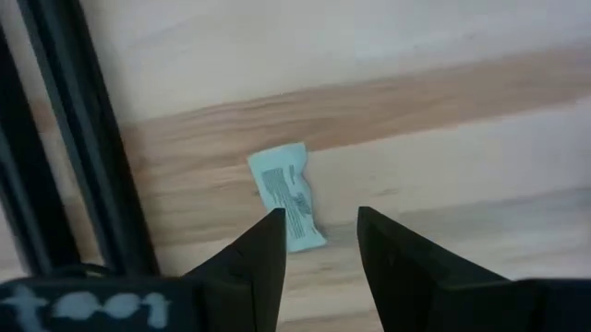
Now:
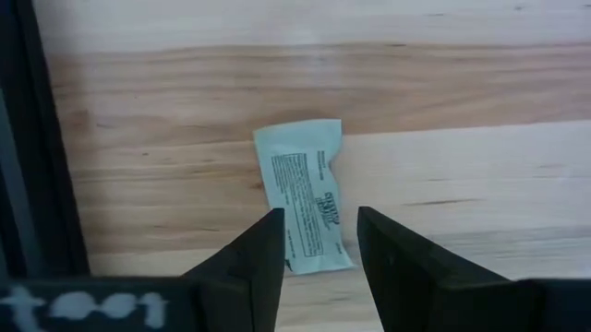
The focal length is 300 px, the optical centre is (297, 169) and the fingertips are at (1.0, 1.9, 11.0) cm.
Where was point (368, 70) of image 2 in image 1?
[320, 106]
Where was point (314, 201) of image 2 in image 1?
[292, 199]
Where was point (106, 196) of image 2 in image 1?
[162, 209]
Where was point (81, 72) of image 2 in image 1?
[141, 132]
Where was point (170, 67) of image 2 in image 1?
[194, 122]
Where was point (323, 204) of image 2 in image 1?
[297, 200]
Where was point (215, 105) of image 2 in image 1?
[223, 142]
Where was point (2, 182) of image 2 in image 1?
[103, 206]
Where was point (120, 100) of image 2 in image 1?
[165, 146]
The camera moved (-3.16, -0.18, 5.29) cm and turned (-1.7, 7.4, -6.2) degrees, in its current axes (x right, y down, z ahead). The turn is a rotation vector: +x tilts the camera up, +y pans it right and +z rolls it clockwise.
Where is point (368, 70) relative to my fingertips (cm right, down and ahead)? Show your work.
Match in image 1: (320, 106)
Lens distortion: small
Without the rotation = (320, 106) rotated by (1.7, -7.4, 6.2) degrees = (288, 98)
Shift in x = 288 - 368 = -80 px
Pixels from centre = 288 - 297 = -9 px
Depth = (focal length × move right - pixels from centre × move ahead) / shift = (300 × (-3.16) - (-9) × 5.29) / (-80) = (-948 - (-47.61)) / (-80) = -900.39 / (-80) = 11.3 cm
Right of the camera = (x - centre x) × depth / focal length = (368 - 297) × 11.3 / 300 = 2.7 cm
Down from the camera = (y - centre y) × depth / focal length = (70 - 169) × 11.3 / 300 = -3.7 cm
From the fingertips = (right, down, depth) - fingertips = (2.7, -3.7, 11.3) - (1.0, 1.9, 11.0) = (1.7, -5.6, 0.3) cm
Between the fingers? no
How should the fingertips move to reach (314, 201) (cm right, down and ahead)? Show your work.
Match in image 1: (292, 199)
Lens distortion: small
Without the rotation = (292, 199) rotated by (1.7, -7.4, 6.2) degrees = (250, 187)
Shift in x = 250 - 314 = -64 px
Pixels from centre = 250 - 297 = -47 px
Depth = (focal length × move right - pixels from centre × move ahead) / shift = (300 × (-3.16) - (-47) × 5.29) / (-64) = (-948 - (-248.63)) / (-64) = -699.37 / (-64) = 10.9 cm
Right of the camera = (x - centre x) × depth / focal length = (314 - 297) × 10.9 / 300 = 0.6 cm
Down from the camera = (y - centre y) × depth / focal length = (201 - 169) × 10.9 / 300 = 1.2 cm
From the fingertips = (right, down, depth) - fingertips = (0.6, 1.2, 10.9) - (1.0, 1.9, 11.0) = (-0.4, -0.7, -0.1) cm
Between the fingers? yes
